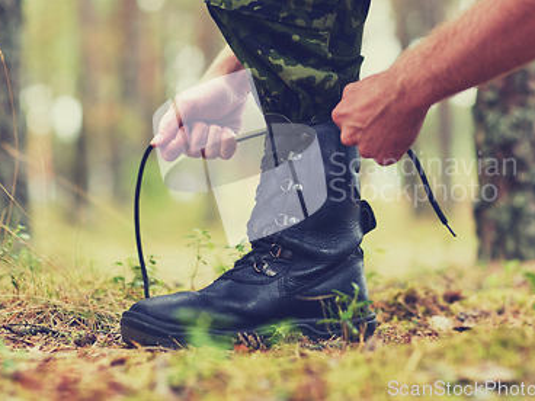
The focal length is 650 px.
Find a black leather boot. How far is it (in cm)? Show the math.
Position in the image: (281, 252)
Endpoints: (185, 345), (356, 150)
Size in the image = sqrt((356 - 185)**2 + (345 - 150)**2) = 259 px
True size ~ 33.0 cm
Depth = focal length * true size / size in the image = 650 * 33.0 / 259 = 82.8 cm
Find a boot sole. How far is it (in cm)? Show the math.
Position in the image: (185, 334)
Endpoints: (121, 331), (374, 329)
Size in the image = sqrt((374 - 121)**2 + (331 - 329)**2) = 253 px
True size ~ 30.2 cm
Depth = focal length * true size / size in the image = 650 * 30.2 / 253 = 77.6 cm
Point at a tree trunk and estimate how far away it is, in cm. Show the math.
Position in the image: (522, 164)
Endpoints: (521, 259), (524, 69)
Size in the image = sqrt((524 - 521)**2 + (259 - 69)**2) = 190 px
True size ~ 46.9 cm
Depth = focal length * true size / size in the image = 650 * 46.9 / 190 = 160.4 cm
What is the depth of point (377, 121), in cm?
72.7
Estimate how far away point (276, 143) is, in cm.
85.5
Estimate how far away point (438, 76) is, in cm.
67.3
